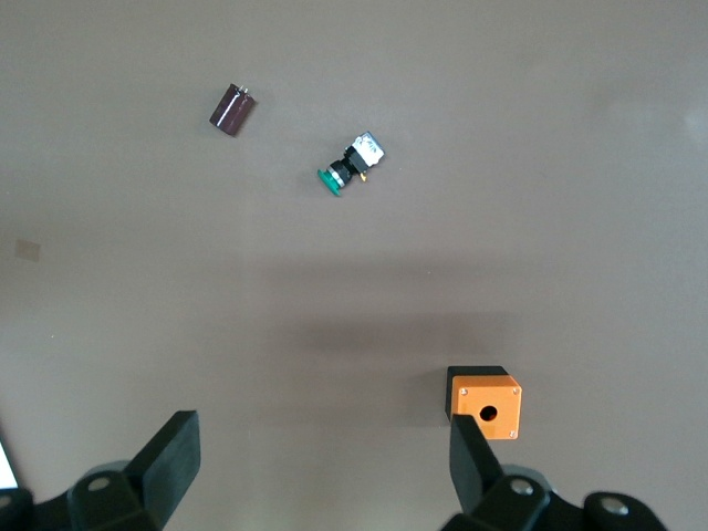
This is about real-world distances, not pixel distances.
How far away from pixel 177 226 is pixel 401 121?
303 millimetres

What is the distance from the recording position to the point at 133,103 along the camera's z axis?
503 millimetres

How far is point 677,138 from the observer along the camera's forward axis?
1.706ft

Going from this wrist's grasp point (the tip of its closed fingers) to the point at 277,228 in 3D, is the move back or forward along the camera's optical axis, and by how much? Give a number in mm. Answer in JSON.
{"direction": "forward", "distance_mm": 371}

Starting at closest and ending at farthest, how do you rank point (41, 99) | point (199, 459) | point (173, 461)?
1. point (173, 461)
2. point (199, 459)
3. point (41, 99)

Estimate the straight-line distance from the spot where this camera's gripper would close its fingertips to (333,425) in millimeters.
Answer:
453

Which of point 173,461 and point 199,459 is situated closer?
point 173,461

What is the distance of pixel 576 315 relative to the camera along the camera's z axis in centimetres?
56.3

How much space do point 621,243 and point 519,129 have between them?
199 millimetres

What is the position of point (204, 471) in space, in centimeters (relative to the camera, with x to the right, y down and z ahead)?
(-21.5, 28.8, 59.8)

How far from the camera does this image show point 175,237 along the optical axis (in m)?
0.54

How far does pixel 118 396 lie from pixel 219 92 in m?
0.42

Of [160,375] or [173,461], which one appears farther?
[160,375]

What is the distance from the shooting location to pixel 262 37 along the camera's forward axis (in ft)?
1.61

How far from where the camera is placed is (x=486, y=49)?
49.7 centimetres

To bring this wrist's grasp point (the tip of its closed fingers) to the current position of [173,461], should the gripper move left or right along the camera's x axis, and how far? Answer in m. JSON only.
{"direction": "left", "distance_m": 0.045}

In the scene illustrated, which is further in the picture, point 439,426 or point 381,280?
point 439,426

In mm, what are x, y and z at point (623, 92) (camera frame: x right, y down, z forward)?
(320, -210, 509)

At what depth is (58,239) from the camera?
1.750ft

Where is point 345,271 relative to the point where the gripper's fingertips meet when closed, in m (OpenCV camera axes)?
(-0.003, -0.054, 0.383)

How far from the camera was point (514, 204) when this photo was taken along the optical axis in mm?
533

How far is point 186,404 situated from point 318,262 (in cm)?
26.7

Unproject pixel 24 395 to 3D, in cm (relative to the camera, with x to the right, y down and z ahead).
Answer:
(-44.8, 17.3, 57.2)

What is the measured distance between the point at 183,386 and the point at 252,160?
314 millimetres

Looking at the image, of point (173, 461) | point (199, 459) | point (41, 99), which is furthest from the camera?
point (41, 99)

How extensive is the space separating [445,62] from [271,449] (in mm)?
550

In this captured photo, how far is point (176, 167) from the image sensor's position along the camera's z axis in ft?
1.70
